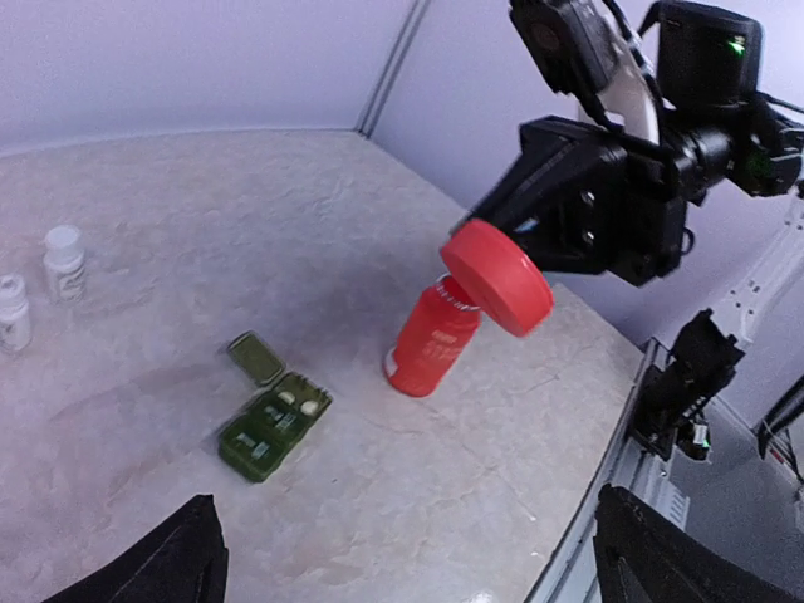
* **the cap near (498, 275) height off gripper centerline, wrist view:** Up by 2.3cm.
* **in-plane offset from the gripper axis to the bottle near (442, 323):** Right by 3.0cm, down by 7.6cm.
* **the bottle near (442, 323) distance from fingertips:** 24.7cm.
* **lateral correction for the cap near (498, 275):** Right.
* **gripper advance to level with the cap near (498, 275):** 9.0cm.
